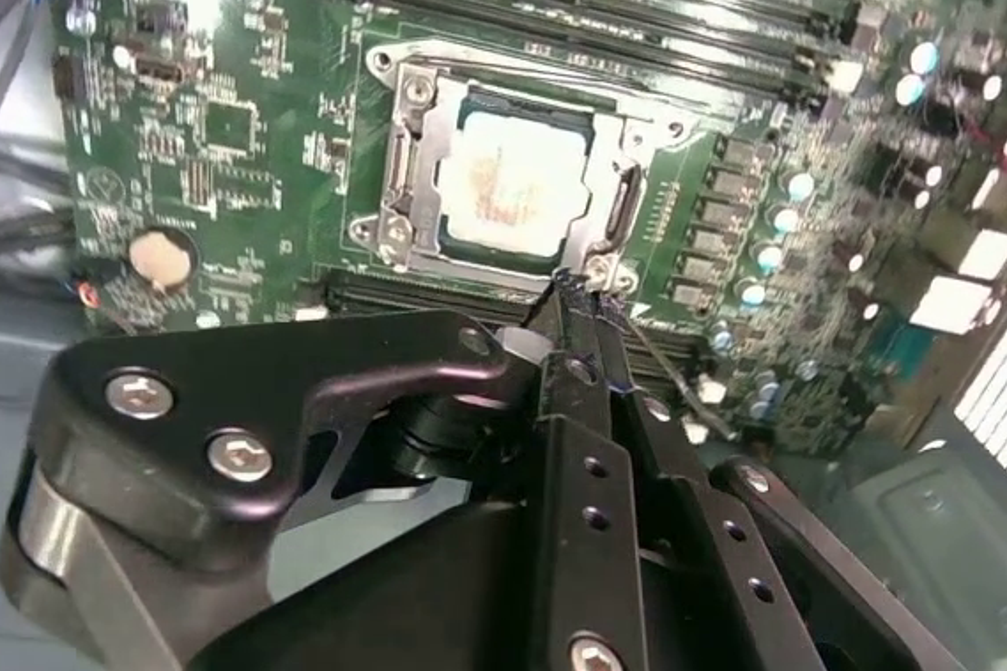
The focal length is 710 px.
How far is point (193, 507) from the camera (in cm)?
6.4
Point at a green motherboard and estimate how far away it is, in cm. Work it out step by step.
Pixel: (319, 126)
Edges: (76, 197), (988, 197)
Size in pixels = 988 − 76 = 912 px
Real size ≈ 29.9 cm
Distance = focal length × real size ÷ size in pixels = 710 × 29.9 ÷ 912 = 23.3 cm
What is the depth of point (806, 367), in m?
0.27
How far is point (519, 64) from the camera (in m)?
0.21
